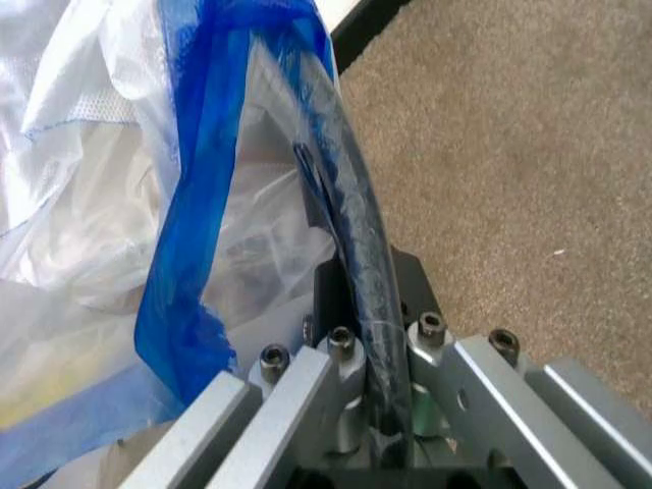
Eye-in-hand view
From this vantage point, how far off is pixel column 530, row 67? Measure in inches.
13.8

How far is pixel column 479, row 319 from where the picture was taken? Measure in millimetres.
333

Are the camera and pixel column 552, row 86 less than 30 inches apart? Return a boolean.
True

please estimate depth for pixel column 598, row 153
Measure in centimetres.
30.7

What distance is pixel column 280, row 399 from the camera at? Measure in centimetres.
6.9

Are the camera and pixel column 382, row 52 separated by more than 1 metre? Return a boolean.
False

